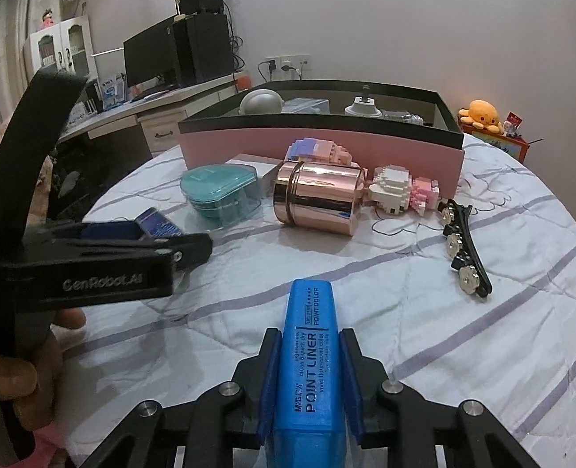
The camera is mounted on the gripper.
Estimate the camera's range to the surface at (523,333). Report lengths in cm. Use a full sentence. The estimated depth of the surface at (523,333) from the camera is 9.9cm.
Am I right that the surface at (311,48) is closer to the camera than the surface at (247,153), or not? no
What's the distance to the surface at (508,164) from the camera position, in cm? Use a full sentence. The surface at (508,164) sits 25.4cm from the camera.
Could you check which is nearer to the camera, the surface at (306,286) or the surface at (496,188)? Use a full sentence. Between the surface at (306,286) and the surface at (496,188), the one closer to the camera is the surface at (306,286).
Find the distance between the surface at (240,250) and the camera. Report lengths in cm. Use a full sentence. In camera coordinates, the surface at (240,250) has a depth of 17.6cm.
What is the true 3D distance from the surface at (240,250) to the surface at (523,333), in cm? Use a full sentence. The real-world distance between the surface at (240,250) and the surface at (523,333) is approximately 17.9cm.
